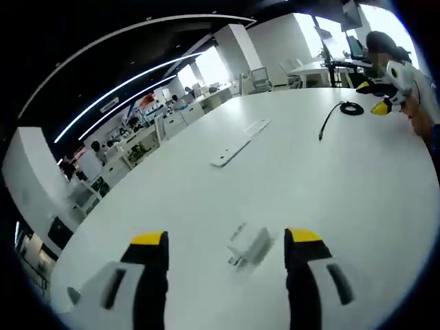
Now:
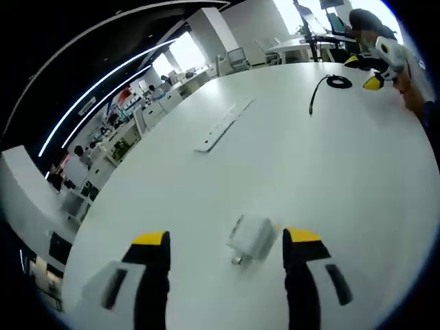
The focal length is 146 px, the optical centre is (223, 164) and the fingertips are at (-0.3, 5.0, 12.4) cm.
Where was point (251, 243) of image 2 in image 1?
[248, 248]
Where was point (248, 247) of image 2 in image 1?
[245, 252]
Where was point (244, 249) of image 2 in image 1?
[242, 252]
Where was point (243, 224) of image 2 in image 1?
[243, 230]
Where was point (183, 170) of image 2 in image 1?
[196, 180]
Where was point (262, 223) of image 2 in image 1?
[259, 231]
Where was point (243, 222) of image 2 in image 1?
[244, 228]
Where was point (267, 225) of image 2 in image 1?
[264, 233]
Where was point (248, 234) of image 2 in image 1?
[246, 240]
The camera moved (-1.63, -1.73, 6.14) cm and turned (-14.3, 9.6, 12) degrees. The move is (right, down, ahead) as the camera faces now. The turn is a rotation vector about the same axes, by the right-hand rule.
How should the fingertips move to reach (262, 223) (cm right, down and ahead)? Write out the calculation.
Match in image 1: (259, 231)
Lens distortion: too large to triangulate
Depth by eye ≈ 14.4 cm
Right of the camera ≈ 4.2 cm
Down from the camera ≈ 6.3 cm
From the fingertips = (right, down, depth) − fingertips = (4.2, 6.3, 14.4) − (-0.3, 5.0, 12.4) = (4.5, 1.3, 2.0) cm
Between the fingers? no
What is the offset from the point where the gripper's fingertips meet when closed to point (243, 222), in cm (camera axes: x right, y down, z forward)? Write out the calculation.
Match in image 1: (244, 228)
Lens distortion: too large to triangulate
Depth by eye ≈ 15.3 cm
Right of the camera ≈ 2.2 cm
Down from the camera ≈ 6.5 cm
From the fingertips = (right, down, depth) − fingertips = (2.2, 6.5, 15.3) − (-0.3, 5.0, 12.4) = (2.5, 1.5, 2.9) cm
Between the fingers? no
